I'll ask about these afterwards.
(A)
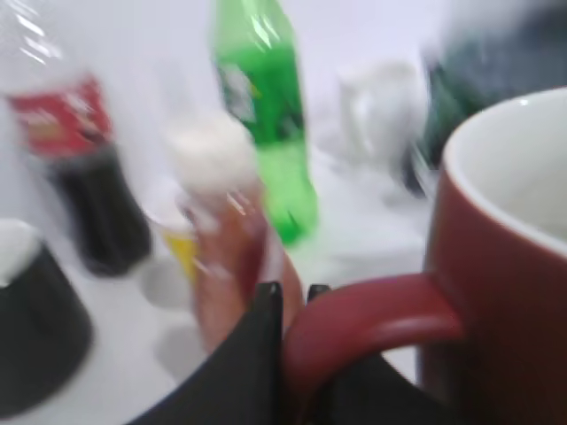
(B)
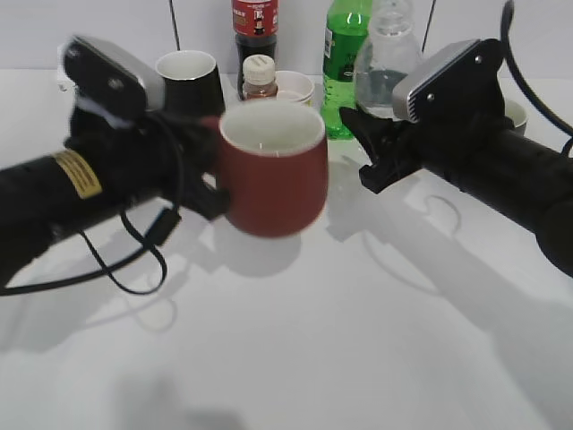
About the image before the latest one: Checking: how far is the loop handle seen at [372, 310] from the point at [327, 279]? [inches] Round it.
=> Close to 10 inches.
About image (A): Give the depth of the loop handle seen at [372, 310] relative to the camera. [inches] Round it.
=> About 3 inches from the camera.
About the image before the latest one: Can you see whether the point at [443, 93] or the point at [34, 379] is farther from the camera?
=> The point at [443, 93] is the farther one.
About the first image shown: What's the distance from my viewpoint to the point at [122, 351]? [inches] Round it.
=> Roughly 12 inches from the viewpoint.
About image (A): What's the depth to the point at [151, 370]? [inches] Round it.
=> Approximately 11 inches.
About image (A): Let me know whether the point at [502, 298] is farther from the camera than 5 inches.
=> no
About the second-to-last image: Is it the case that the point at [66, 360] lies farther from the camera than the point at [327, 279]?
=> no
